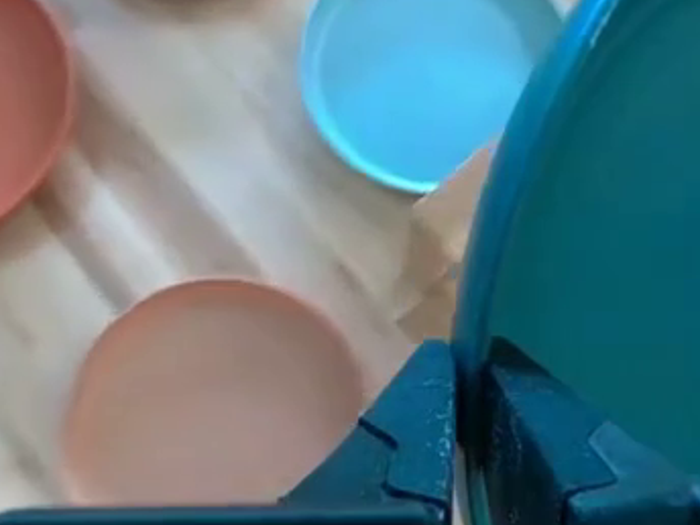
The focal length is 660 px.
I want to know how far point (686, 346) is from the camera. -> Around 146 millimeters.
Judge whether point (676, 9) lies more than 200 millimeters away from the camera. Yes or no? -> No.
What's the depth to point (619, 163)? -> Around 122 millimeters.
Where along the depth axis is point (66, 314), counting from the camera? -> Around 436 millimeters.
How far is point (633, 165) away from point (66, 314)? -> Around 394 millimeters.
